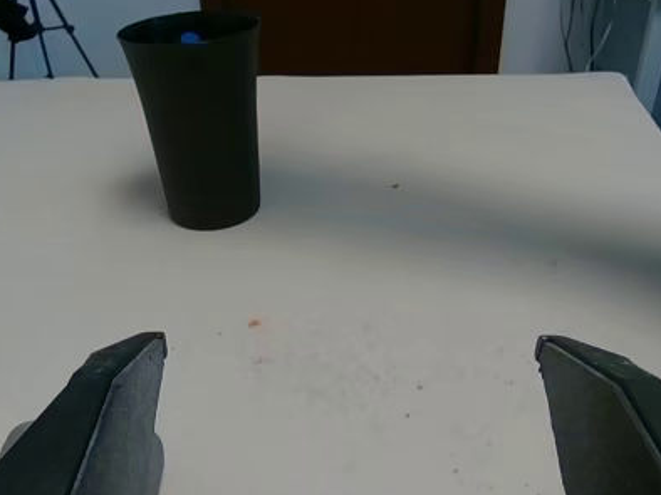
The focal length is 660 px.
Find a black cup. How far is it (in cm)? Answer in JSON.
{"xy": [193, 59], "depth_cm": 33.1}
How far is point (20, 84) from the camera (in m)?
0.709
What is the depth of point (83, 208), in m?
0.440
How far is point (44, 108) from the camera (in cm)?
63.4
